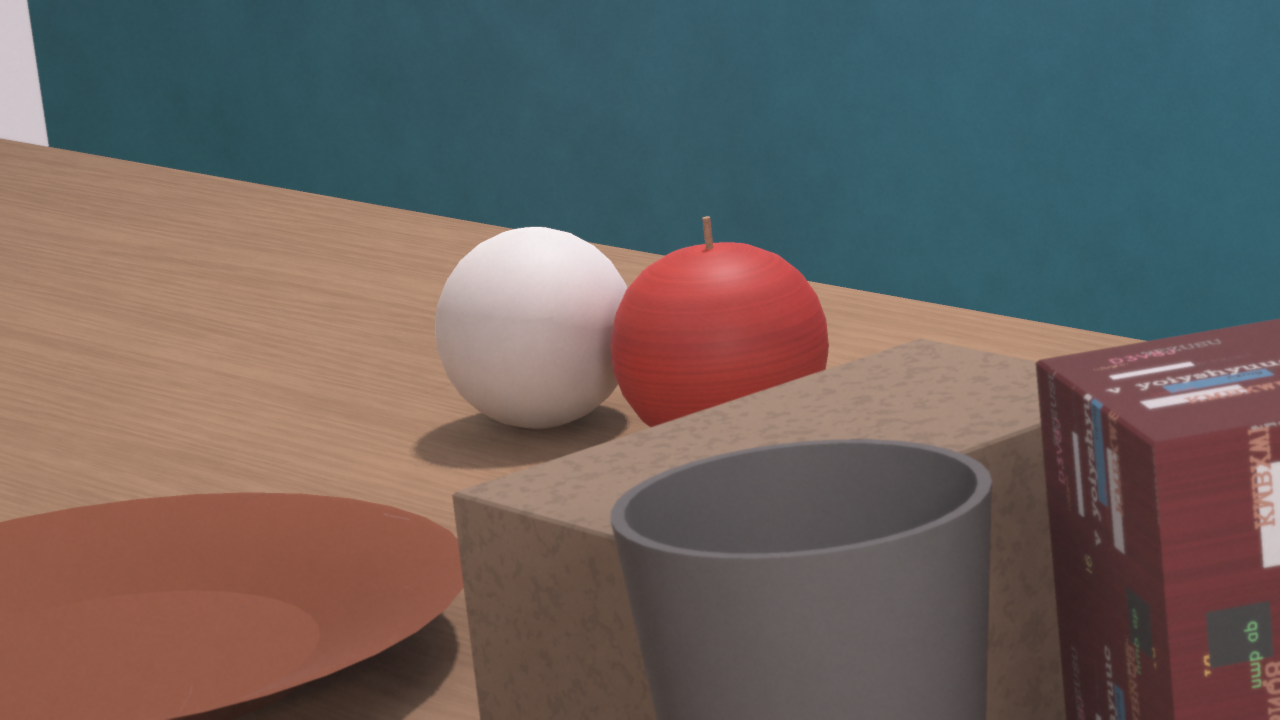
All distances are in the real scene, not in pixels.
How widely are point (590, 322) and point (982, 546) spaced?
0.480 metres

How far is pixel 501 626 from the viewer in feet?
3.377

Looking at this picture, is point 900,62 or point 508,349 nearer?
point 508,349

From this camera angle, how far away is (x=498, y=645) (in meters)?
1.032

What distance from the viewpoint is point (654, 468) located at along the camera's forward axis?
1033 millimetres

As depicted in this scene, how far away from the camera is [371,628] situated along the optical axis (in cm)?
116.7

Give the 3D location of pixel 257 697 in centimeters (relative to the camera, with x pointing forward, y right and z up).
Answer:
(109.4, -10.1, -8.9)

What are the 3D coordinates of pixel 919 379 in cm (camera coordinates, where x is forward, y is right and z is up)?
(108.4, 7.3, -0.5)

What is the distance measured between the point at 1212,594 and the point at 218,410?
655 millimetres

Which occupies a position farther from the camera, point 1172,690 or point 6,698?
point 6,698

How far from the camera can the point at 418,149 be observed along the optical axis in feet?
7.364

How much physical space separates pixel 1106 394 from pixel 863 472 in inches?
2.88

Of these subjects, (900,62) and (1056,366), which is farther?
(900,62)

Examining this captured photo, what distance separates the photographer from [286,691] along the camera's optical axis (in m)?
1.141

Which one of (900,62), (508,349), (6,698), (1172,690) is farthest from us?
(900,62)

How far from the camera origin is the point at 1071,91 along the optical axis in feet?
6.070

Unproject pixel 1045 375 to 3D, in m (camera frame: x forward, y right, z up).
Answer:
(0.906, 0.088, -0.003)

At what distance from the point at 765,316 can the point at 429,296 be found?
29.5 cm

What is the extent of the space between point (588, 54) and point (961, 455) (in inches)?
47.80

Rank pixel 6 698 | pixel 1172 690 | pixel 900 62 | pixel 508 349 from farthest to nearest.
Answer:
pixel 900 62, pixel 508 349, pixel 6 698, pixel 1172 690

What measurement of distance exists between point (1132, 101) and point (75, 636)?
2.445 ft

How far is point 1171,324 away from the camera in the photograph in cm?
183.9

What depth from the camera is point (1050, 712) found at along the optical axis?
1050 millimetres
